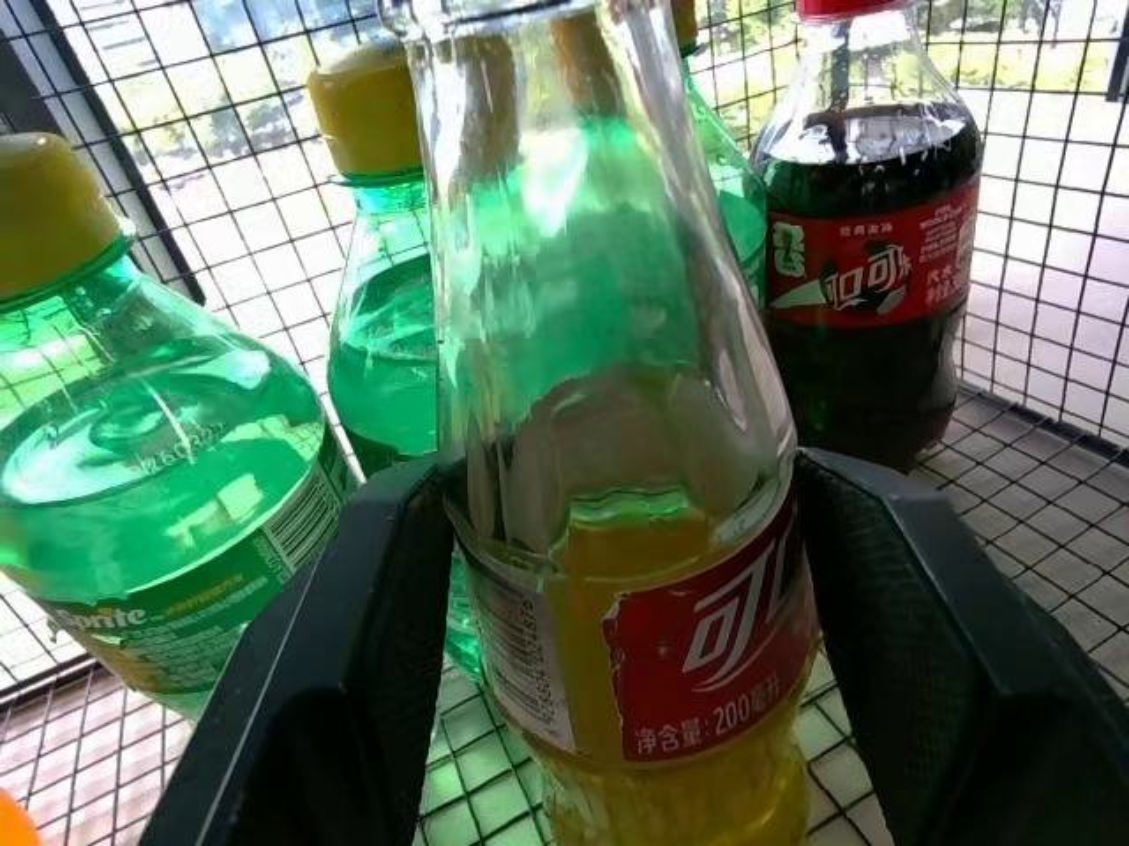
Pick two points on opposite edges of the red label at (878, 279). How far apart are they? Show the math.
True span: about 3.1 cm
Opposite edges: (868, 216), (885, 323)
Apparent span = sqrt((885 - 868)^2 + (323 - 216)^2) = 108 px
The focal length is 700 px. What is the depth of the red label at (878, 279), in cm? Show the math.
Depth = focal length * true span / apparent span = 700 * 3.1 / 108 = 20.1 cm
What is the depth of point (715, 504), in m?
0.080
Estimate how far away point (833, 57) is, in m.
0.188
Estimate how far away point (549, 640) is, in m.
0.086
